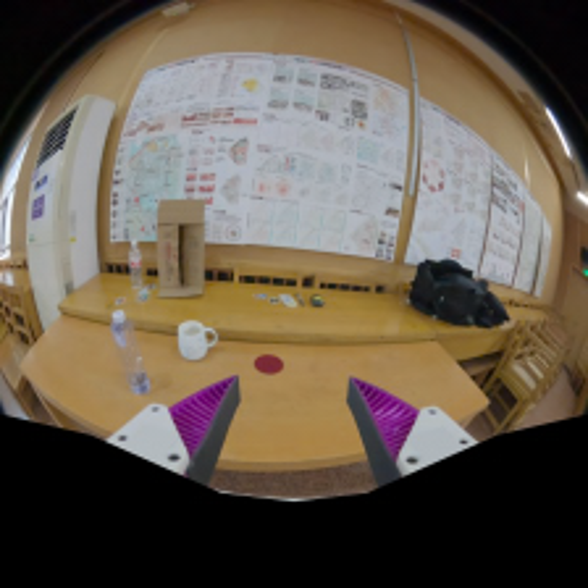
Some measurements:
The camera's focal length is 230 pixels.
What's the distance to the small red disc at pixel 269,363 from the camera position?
27.3 inches

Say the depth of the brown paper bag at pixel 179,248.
36.8 inches

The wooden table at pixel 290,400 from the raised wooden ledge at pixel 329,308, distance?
20.7 inches

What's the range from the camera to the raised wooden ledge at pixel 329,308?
39.9 inches

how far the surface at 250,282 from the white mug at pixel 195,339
25.0 inches

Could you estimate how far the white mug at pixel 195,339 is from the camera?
23.8 inches

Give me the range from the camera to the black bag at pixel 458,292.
36.9 inches

